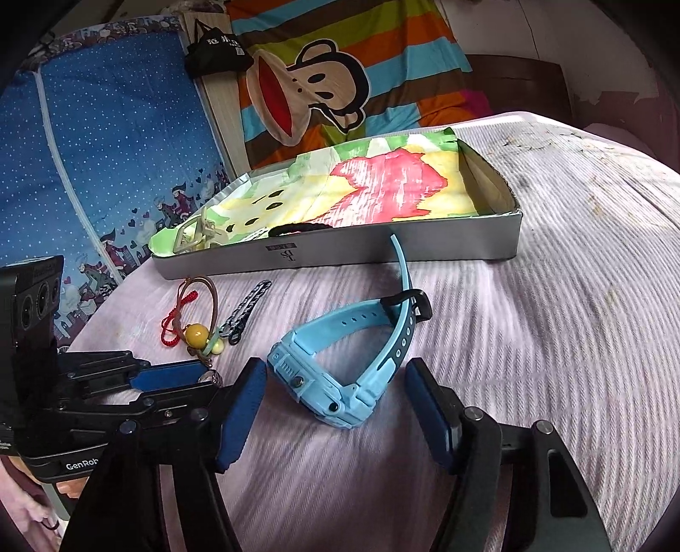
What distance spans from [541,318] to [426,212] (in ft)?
0.468

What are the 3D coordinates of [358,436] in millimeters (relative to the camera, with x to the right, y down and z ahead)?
(10, 61, 102)

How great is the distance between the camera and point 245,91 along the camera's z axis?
1.075 m

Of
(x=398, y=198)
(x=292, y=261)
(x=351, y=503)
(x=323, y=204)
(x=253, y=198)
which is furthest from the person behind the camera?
(x=253, y=198)

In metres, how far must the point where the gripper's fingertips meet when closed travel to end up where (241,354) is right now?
0.066

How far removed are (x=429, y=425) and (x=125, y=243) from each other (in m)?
0.983

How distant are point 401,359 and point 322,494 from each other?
0.070 meters

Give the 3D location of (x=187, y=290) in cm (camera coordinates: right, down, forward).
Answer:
(-14.1, -0.6, 22.1)

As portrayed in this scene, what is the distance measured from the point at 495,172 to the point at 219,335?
10.14 inches

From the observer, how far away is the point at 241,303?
186 mm

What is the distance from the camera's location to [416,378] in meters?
0.097

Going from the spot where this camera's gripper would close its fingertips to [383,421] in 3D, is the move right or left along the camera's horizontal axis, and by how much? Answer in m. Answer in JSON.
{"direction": "right", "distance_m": 0.019}

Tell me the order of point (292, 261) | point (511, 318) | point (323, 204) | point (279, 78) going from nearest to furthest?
1. point (511, 318)
2. point (292, 261)
3. point (323, 204)
4. point (279, 78)

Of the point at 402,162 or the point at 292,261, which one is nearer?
the point at 292,261

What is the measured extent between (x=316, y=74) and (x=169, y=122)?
0.844 meters

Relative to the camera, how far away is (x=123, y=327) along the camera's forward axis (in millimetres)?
198

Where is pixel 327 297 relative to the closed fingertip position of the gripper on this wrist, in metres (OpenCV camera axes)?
(-0.006, -0.036, 0.036)

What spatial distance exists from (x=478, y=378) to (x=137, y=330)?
0.263 meters

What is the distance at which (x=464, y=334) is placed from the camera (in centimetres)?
11.2

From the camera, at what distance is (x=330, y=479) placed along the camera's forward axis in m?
0.091

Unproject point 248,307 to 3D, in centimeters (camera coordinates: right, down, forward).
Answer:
(-6.2, 0.8, 18.1)

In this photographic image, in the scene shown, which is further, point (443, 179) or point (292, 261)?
point (443, 179)

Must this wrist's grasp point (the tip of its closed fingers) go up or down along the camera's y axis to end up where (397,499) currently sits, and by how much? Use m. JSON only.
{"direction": "down", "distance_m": 0.040}

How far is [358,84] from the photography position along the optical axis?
3.486 feet

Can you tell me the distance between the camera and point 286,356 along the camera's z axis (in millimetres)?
113

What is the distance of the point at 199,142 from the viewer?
910mm
